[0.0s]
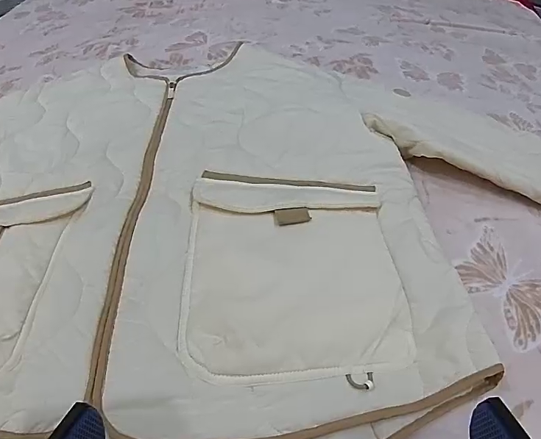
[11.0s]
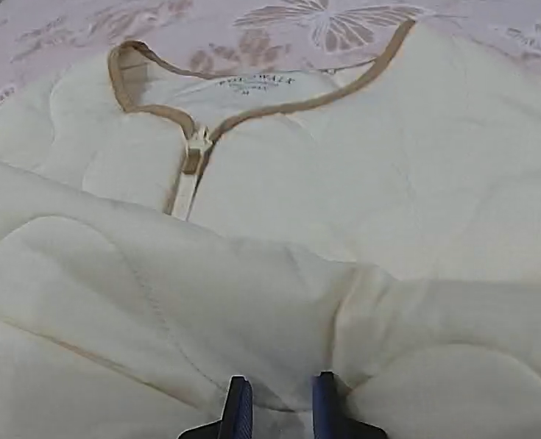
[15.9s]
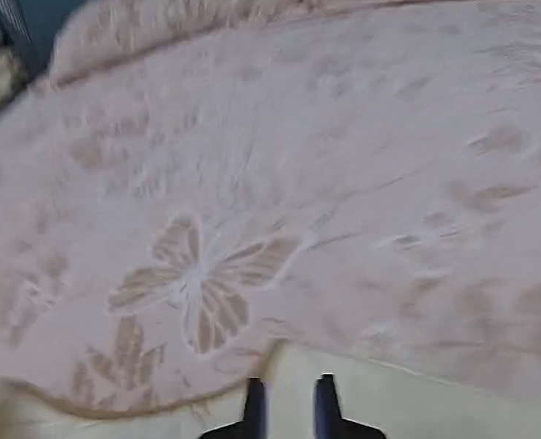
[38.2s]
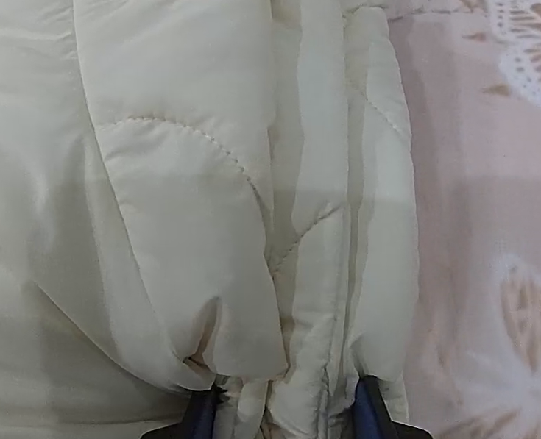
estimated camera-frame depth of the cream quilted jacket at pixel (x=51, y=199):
10.6cm
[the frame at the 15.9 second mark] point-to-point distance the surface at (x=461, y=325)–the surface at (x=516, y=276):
5.6cm
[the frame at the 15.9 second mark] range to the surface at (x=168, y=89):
72.1cm
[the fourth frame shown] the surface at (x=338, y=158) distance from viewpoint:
11.2cm
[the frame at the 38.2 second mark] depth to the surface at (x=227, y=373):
10.0cm
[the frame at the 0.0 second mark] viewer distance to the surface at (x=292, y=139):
46.9cm
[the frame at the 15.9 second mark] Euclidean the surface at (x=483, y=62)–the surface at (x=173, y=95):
45.8cm
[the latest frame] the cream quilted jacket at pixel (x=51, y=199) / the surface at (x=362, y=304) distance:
8.2cm
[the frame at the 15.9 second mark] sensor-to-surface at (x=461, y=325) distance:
24.3cm
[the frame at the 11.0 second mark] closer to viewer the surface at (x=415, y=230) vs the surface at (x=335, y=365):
The surface at (x=335, y=365)
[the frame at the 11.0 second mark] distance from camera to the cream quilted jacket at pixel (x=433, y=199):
14.9cm
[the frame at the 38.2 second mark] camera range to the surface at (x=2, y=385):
10.4cm
